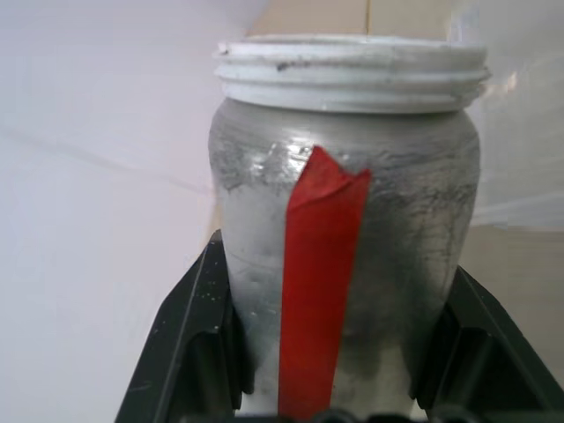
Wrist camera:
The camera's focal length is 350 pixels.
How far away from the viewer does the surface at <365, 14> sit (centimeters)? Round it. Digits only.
30

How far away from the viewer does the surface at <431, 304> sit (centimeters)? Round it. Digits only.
6

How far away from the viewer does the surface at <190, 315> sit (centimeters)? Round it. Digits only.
6

